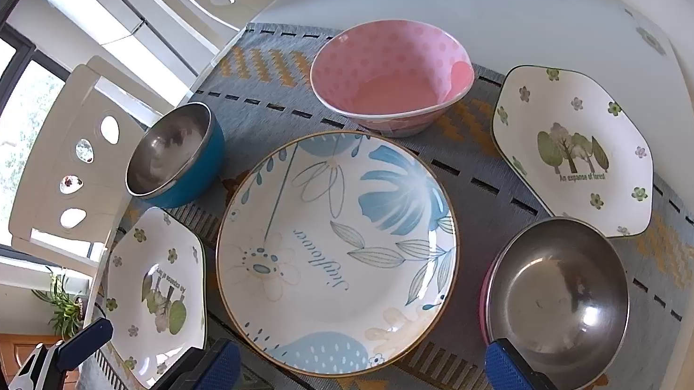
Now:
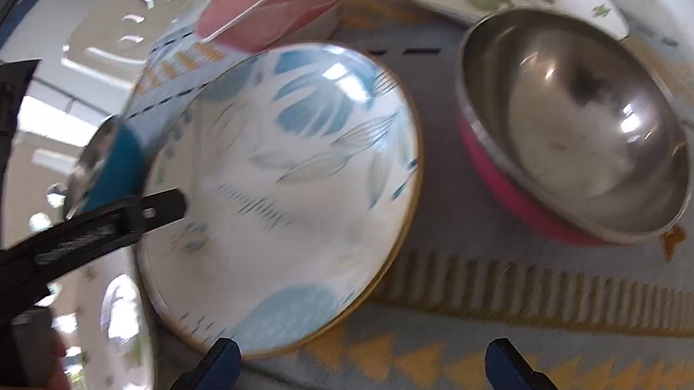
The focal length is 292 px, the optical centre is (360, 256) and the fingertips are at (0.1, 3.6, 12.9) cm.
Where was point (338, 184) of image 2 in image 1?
[390, 276]
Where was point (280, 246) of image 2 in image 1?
[333, 301]
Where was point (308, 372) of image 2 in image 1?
[325, 387]
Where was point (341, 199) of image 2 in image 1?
[388, 288]
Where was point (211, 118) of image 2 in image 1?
[302, 164]
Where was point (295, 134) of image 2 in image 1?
[370, 221]
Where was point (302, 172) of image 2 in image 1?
[367, 256]
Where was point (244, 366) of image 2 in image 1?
[282, 370]
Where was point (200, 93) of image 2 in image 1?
[295, 129]
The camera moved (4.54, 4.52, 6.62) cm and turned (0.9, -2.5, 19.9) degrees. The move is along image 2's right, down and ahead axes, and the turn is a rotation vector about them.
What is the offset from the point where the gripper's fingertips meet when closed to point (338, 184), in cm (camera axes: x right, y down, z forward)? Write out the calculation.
In image 1: (390, 276)
Lens distortion: small
Corrected for the turn = (390, 276) rotated by (-0.9, 2.5, -19.9) degrees = (409, 267)
Shift in y = 267 − 184 = 83 px
Pixels from centre = 267 − 256 = 11 px
Depth = (focal length × move down − pixels from centre × move ahead) ÷ shift = (292 × 4.52 − 11 × 6.62) ÷ 83 = (1319.84 − 72.82) ÷ 83 = 1247.02 ÷ 83 = 15.0 cm
Right of the camera ≈ -1.2 cm
Down from the camera ≈ -3.9 cm
From the fingertips = (right, down, depth) − fingertips = (-1.2, -3.9, 15.0) − (0.1, 3.6, 12.9) = (-1.3, -7.5, 2.1) cm
Would the fingertips close on that exact spot? no
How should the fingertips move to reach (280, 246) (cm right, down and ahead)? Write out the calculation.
In image 1: (333, 301)
Lens distortion: small
Corrected for the turn = (333, 301) rotated by (-0.9, 2.5, -19.9) degrees = (363, 310)
Shift in x = 363 − 280 = 83 px
Pixels from centre = 363 − 360 = 3 px
Depth = (focal length × move right − pixels from centre × move ahead) ÷ shift = (292 × 4.54 − 3 × 6.62) ÷ 83 = (1325.68 − 19.86) ÷ 83 = 1305.82 ÷ 83 = 15.7 cm
Right of the camera ≈ -4.5 cm
Down from the camera ≈ -0.6 cm
From the fingertips = (right, down, depth) − fingertips = (-4.5, -0.6, 15.7) − (0.1, 3.6, 12.9) = (-4.6, -4.2, 2.8) cm
Would the fingertips close on that exact spot? no
